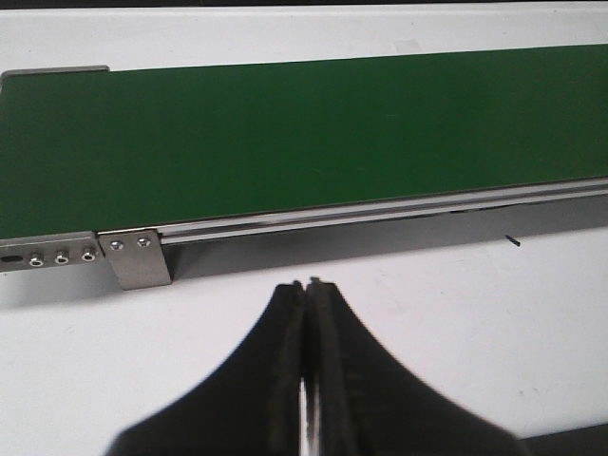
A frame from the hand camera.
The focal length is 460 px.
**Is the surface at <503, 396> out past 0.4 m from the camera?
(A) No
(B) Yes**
A

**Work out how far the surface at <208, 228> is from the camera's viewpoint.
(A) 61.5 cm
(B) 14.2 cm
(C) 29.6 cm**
C

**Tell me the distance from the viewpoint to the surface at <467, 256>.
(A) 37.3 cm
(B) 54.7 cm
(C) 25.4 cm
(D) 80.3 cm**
A

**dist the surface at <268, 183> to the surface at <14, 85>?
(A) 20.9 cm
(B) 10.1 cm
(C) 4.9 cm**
A

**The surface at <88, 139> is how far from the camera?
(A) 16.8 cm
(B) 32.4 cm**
B

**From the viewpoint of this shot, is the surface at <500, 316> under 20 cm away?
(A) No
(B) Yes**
A

